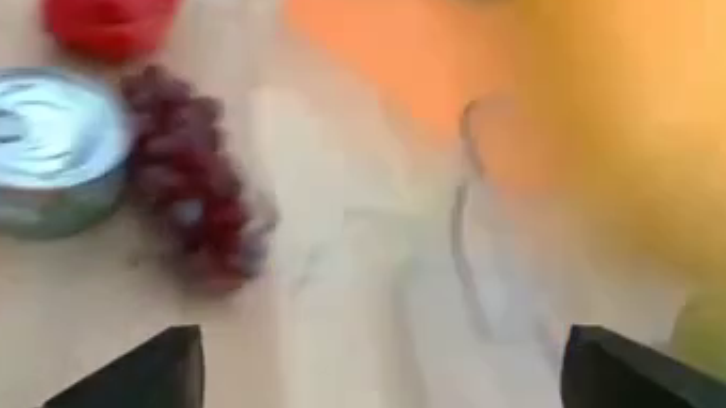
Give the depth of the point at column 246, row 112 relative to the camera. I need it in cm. About 43 cm.
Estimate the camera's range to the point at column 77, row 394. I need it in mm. About 75 mm.
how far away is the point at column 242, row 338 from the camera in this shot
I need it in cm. About 31 cm.
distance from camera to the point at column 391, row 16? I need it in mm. About 460 mm.
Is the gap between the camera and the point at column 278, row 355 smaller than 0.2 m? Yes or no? No.
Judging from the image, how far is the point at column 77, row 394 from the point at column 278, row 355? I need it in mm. About 242 mm.
